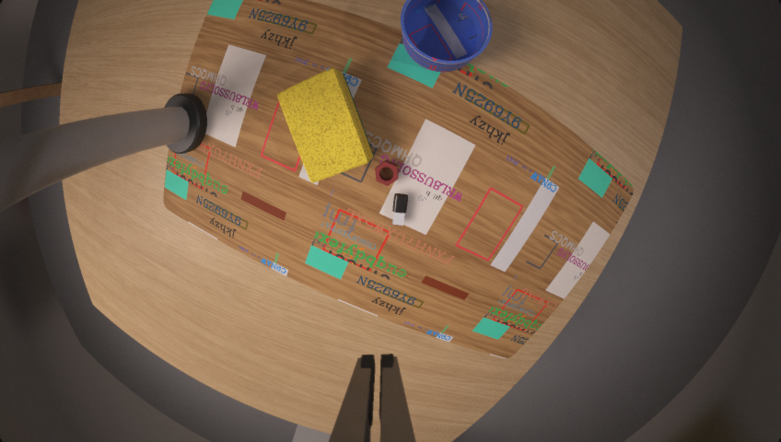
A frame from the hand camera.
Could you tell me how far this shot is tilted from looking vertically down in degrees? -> 22°
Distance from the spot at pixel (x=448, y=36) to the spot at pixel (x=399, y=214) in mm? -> 221 mm
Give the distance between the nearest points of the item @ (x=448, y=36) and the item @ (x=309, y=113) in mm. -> 77 mm
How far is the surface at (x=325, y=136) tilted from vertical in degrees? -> 90°
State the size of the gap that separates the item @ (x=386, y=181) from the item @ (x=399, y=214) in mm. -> 14 mm
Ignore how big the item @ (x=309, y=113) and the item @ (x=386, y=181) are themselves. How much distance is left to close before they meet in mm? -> 11 mm
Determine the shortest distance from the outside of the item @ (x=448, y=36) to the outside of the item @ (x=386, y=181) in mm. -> 119 mm
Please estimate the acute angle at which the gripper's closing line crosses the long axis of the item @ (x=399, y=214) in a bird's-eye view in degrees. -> 82°
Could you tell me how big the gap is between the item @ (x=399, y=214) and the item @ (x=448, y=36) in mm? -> 153 mm
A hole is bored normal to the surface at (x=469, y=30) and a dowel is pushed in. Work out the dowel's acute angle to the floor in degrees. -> 90°
